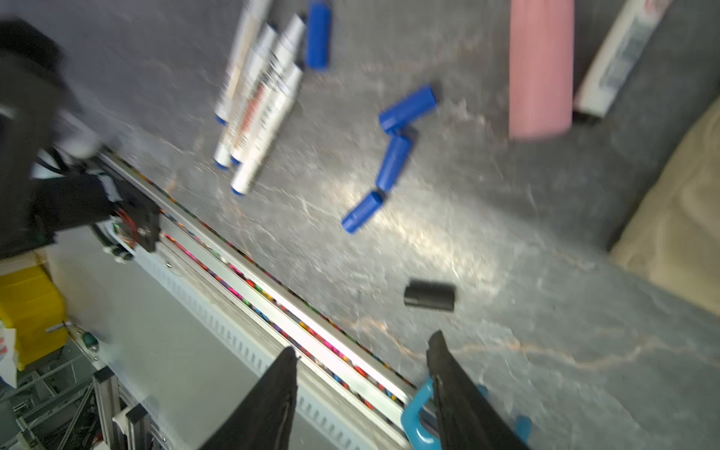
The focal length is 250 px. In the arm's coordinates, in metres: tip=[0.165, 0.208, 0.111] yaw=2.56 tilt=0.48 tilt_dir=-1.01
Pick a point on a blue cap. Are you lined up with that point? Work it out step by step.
Blue cap: pixel (421, 102)
Spot straight below the gripper: (421, 254)
Error right in the image ≈ -0.003 m
Error up in the image ≈ 0.094 m
Image right, in the arm's axes = (cos(yaw), sin(yaw)) = (cos(2.56), sin(2.56)) = (-0.836, 0.549)
Image up, in the arm's axes = (-sin(yaw), cos(yaw)) = (-0.549, -0.836)
Move = error right * image right + error up * image up = -0.003 * (-0.836, 0.549) + 0.094 * (-0.549, -0.836) = (-0.049, -0.080) m
Goal = tip + move = (0.165, 0.208) + (-0.049, -0.080) = (0.116, 0.128) m
Length of the move = sqrt((-0.049)^2 + (-0.080)^2) = 0.094 m
Lined up (within 0.02 m)? 0.094 >= 0.02, so no
